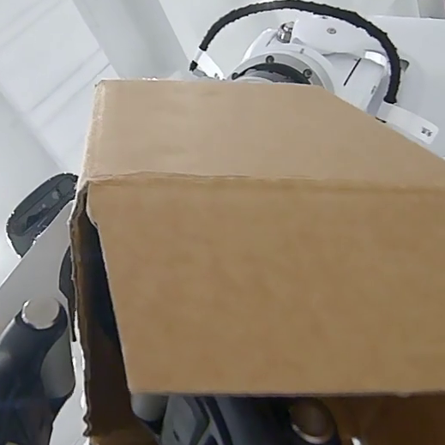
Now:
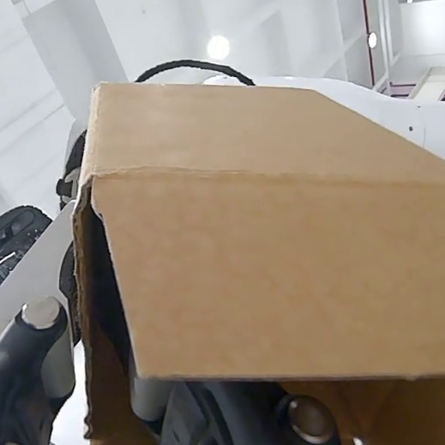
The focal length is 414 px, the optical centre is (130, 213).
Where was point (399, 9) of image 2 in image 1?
out of view
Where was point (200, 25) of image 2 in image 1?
out of view
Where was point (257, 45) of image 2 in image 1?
out of view
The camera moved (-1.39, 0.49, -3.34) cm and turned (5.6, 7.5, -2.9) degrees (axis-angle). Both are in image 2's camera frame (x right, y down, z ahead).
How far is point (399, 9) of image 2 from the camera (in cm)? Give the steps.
Match in image 1: out of view, so can't triangulate
Depth by eye ~ 818.0 cm
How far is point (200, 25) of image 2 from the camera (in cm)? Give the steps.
Match in image 1: out of view, so can't triangulate
Depth by eye ~ 552.7 cm
